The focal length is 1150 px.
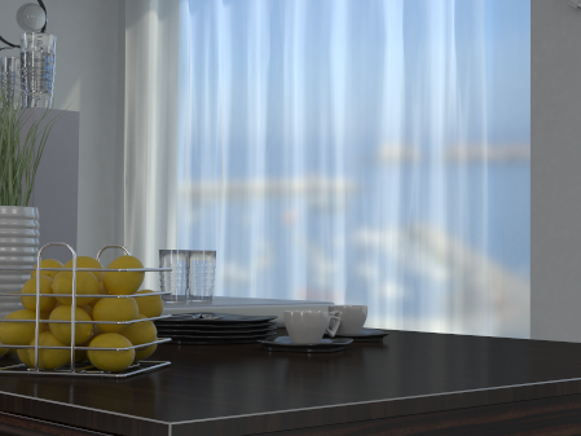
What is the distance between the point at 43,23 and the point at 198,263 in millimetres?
3982

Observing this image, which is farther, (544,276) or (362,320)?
(544,276)

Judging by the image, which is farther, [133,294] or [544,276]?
[544,276]

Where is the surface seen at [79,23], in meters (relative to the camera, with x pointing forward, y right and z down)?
(7.26, -1.33, -1.23)

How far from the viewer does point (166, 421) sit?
110 cm

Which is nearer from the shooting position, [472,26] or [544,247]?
[544,247]

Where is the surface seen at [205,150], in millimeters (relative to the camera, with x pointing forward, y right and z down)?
(6611, -491, -388)

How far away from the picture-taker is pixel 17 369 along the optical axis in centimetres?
159

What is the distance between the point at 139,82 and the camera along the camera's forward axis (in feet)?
23.3

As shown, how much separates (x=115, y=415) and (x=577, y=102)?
383 centimetres

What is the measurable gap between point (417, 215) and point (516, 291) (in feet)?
2.26

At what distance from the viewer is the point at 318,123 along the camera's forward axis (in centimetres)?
592

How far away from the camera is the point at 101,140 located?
290 inches

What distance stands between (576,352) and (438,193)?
11.1 ft

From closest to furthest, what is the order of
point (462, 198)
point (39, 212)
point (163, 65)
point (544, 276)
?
1. point (39, 212)
2. point (544, 276)
3. point (462, 198)
4. point (163, 65)

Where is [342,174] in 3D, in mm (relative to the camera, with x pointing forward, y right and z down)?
(5724, 259, -220)

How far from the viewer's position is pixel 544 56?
15.8 ft

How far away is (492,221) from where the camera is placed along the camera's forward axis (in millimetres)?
5074

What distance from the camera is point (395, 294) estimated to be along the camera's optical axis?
543 centimetres

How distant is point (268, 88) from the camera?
6.17 metres

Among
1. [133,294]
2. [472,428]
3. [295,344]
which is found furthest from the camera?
[295,344]

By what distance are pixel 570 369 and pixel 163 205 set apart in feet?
17.5

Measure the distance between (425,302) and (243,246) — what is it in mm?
1334
